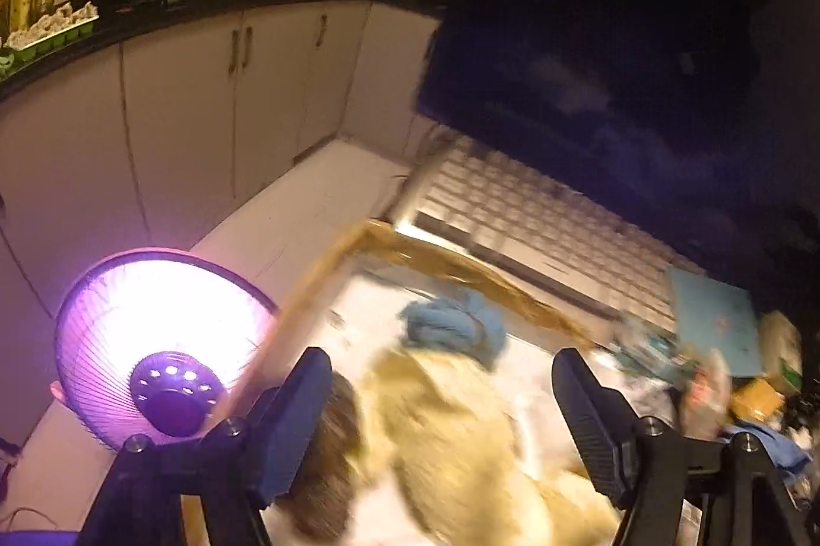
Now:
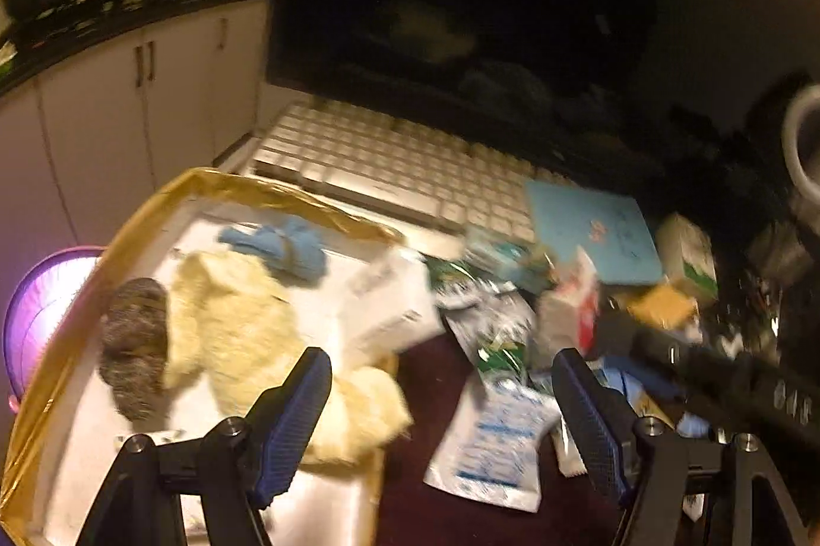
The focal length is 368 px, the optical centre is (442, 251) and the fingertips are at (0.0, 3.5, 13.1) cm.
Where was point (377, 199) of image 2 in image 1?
[549, 278]
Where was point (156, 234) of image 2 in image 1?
[316, 294]
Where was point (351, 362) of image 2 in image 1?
[549, 466]
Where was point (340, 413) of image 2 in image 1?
[543, 519]
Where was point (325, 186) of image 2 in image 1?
[498, 255]
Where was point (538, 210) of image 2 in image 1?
[680, 302]
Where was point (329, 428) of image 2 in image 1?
[538, 536]
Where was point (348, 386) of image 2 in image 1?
[551, 491]
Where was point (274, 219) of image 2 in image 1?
[452, 292]
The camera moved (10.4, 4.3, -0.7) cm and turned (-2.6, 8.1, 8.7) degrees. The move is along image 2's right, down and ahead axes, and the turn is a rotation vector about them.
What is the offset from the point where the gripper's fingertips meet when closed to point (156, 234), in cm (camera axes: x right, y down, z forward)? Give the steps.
In image 1: (316, 294)
Lens distortion: too large to triangulate
Depth by eye ≈ 19.7 cm
Right of the camera ≈ -19.8 cm
Down from the camera ≈ -1.1 cm
From the fingertips = (right, down, depth) − fingertips = (-19.8, -1.1, 19.7) − (0.0, 3.5, 13.1) = (-19.8, -4.6, 6.6) cm
Would the fingertips close on that exact spot? no
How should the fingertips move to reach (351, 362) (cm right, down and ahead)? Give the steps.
In image 1: (549, 466)
Lens distortion: too large to triangulate
Depth by eye ≈ 19.5 cm
Right of the camera ≈ -5.1 cm
Down from the camera ≈ 6.3 cm
From the fingertips = (right, down, depth) − fingertips = (-5.1, 6.3, 19.5) − (0.0, 3.5, 13.1) = (-5.1, 2.8, 6.4) cm
Would the fingertips close on that exact spot? no
